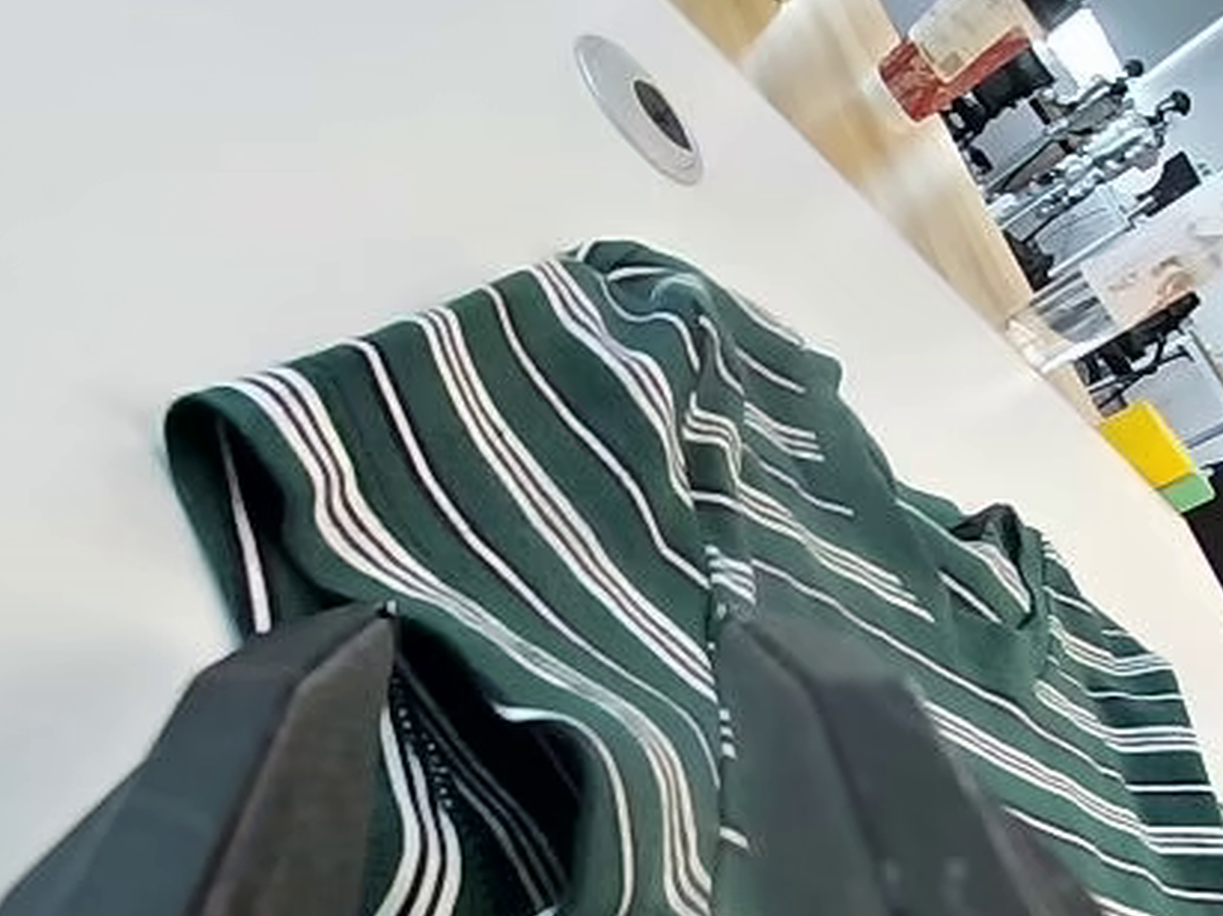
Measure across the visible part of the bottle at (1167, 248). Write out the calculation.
Physical size ≈ 5.5 cm
Edges: (1149, 219), (1192, 286)
Size in pixels = √((1192 - 1149)² + (286 - 219)²) = 80 px
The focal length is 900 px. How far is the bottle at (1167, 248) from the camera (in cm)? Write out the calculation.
Distance = focal length · physical size / size in pixels = 900 · 5.5 / 80 = 61.9 cm
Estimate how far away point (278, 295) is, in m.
0.151
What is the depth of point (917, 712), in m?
0.071
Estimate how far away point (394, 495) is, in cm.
14.0
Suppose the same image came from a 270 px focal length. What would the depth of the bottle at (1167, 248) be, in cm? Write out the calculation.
Distance = focal length · physical size / size in pixels = 270 · 5.5 / 80 = 18.6 cm
